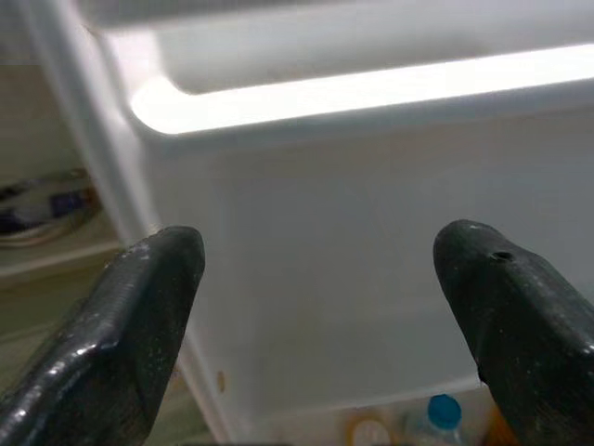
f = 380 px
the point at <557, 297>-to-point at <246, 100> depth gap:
0.07 m.
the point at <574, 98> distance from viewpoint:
0.14 m.
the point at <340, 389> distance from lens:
0.28 m.
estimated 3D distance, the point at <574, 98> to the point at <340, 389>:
0.23 m.
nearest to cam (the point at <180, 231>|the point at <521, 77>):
The point at <180, 231>.
